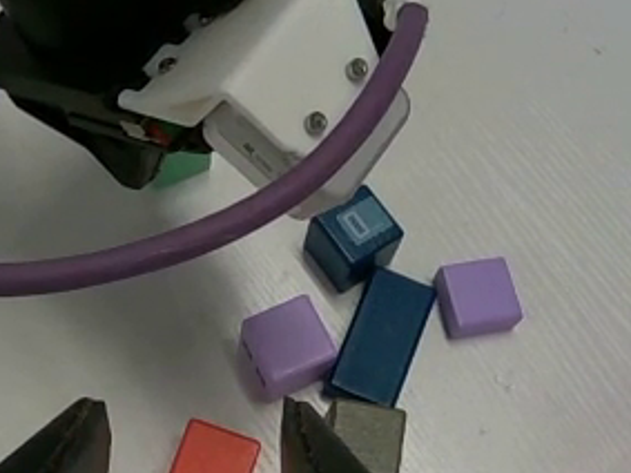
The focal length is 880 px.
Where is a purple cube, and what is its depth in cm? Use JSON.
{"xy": [286, 344], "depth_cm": 34.9}
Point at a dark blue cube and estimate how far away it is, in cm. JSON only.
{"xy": [375, 355], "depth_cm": 36.4}
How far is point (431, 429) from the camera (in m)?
0.370
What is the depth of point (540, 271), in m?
0.398
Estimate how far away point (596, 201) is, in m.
0.412
